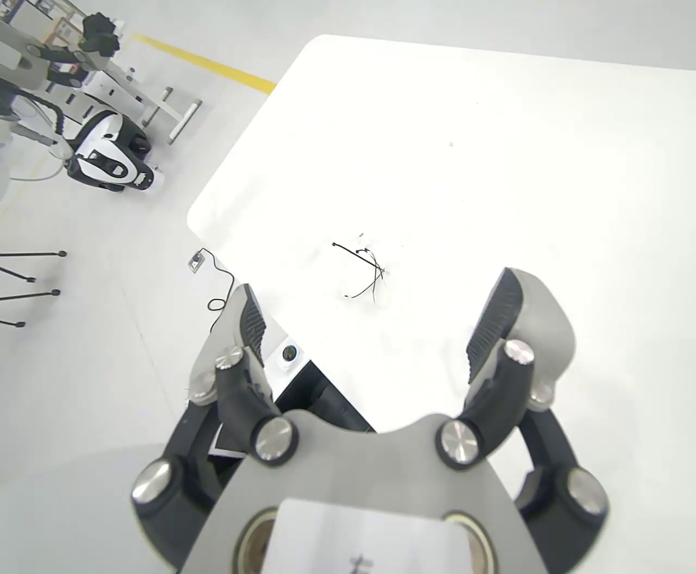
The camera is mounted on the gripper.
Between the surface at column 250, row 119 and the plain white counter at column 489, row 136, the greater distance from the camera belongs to the surface at column 250, row 119.
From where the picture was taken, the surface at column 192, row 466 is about 67 mm away.
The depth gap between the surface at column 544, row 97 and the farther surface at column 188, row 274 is 1288 mm.
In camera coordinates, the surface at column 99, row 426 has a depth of 1554 mm.
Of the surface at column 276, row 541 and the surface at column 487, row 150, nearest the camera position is the surface at column 276, row 541.
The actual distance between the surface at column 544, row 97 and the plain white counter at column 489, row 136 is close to 86 mm.
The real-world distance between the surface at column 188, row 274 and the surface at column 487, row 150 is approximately 1905 mm.
